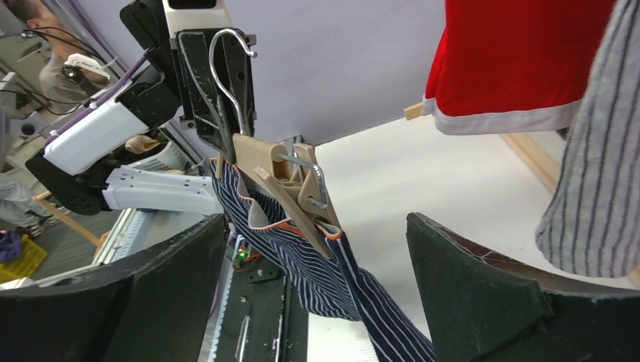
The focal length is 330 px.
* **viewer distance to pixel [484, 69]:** 23.3 cm
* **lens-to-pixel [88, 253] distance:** 249.5 cm
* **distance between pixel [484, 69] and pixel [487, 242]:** 31.4 cm
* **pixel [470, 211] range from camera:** 51.1 cm
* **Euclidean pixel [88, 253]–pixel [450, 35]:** 301.4 cm
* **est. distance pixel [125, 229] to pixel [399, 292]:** 76.8 cm
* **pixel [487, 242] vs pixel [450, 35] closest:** pixel [450, 35]
